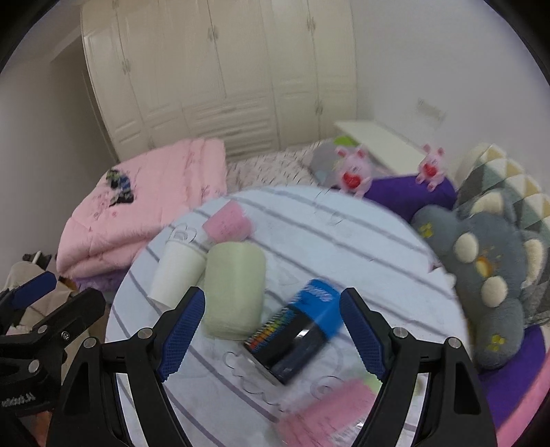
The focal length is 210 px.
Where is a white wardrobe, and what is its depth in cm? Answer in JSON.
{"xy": [256, 75], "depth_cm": 136.8}
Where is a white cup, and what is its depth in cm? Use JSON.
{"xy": [182, 264], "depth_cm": 26.2}
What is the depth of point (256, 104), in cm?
155.7
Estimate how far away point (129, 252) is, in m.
0.742
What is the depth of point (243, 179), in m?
1.309
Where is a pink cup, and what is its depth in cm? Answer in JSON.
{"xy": [230, 224], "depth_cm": 31.5}
